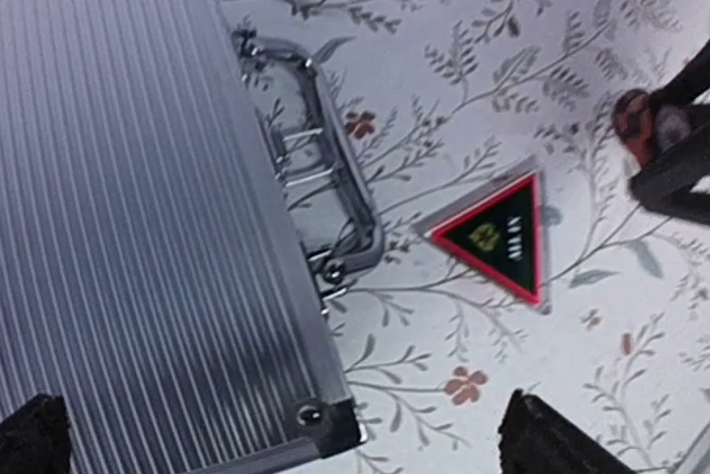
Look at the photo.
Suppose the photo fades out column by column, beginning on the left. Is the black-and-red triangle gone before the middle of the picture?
no

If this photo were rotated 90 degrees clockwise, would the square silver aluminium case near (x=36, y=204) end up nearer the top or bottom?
top

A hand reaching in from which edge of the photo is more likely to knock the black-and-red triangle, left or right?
right

